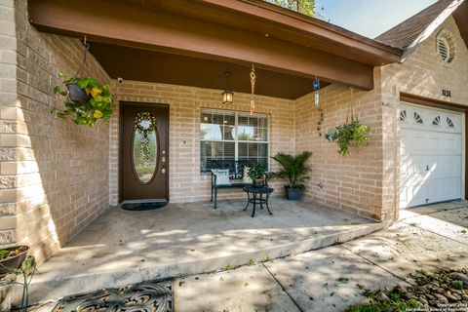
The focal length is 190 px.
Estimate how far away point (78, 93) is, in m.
1.861
